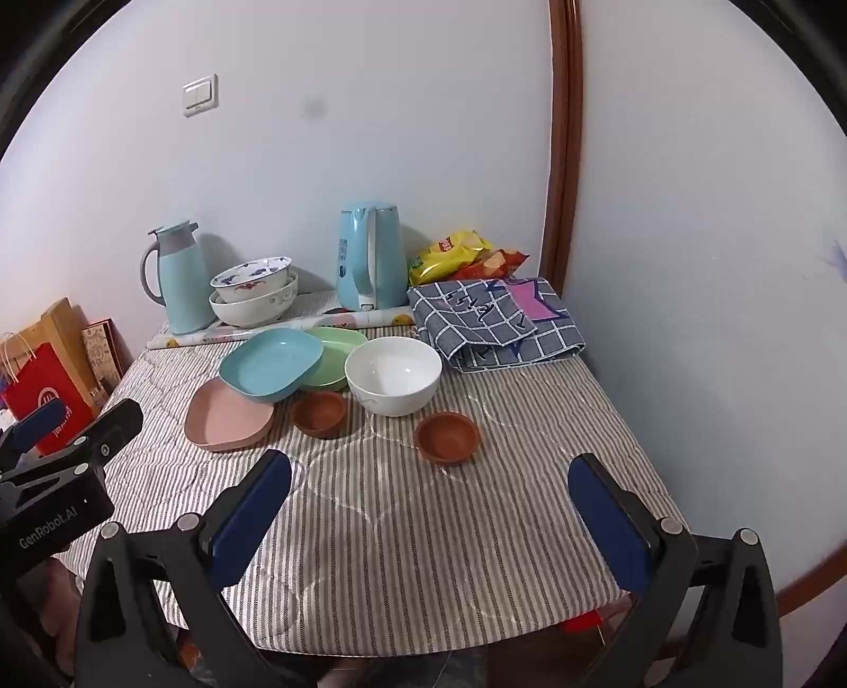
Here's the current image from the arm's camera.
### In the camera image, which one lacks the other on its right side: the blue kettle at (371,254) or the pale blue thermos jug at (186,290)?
the blue kettle

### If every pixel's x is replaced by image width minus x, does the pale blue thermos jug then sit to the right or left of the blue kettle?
right

